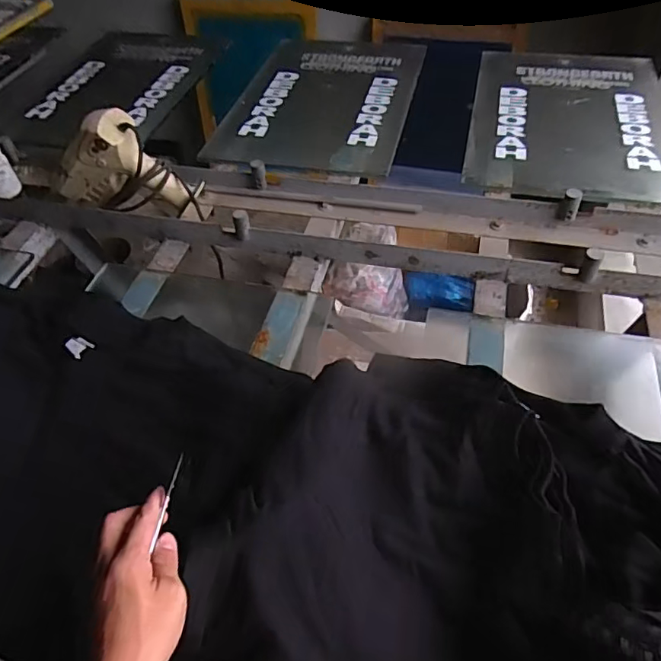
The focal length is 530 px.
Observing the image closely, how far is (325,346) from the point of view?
1581 millimetres

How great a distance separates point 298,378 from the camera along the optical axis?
0.65m

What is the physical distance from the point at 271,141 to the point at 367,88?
31.2 cm

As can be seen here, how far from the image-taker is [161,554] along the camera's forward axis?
0.43 metres

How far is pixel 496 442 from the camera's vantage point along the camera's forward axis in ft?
1.85

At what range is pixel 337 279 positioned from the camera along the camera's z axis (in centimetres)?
171.2

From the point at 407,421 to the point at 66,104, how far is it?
4.717ft

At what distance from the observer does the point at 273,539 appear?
479 millimetres

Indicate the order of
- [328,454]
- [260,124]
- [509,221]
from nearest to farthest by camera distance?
1. [328,454]
2. [509,221]
3. [260,124]

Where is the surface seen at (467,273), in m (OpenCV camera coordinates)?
(0.223, -0.092, 0.863)

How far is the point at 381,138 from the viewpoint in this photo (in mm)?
1176

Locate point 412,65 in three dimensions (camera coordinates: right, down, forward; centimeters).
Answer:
(21.9, -71.0, 142.3)

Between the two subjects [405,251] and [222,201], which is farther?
[222,201]

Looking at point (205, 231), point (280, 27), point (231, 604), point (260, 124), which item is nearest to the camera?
point (231, 604)

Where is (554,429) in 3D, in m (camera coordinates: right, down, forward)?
(0.239, 0.106, 0.569)

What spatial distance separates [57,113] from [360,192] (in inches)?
40.99

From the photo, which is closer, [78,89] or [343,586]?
[343,586]

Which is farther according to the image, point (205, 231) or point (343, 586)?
point (205, 231)

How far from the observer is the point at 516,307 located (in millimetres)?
1636

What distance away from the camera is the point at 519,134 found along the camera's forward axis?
114.9cm

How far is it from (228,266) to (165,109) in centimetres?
58.3

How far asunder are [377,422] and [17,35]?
6.334 feet

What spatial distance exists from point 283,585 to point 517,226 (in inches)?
29.03
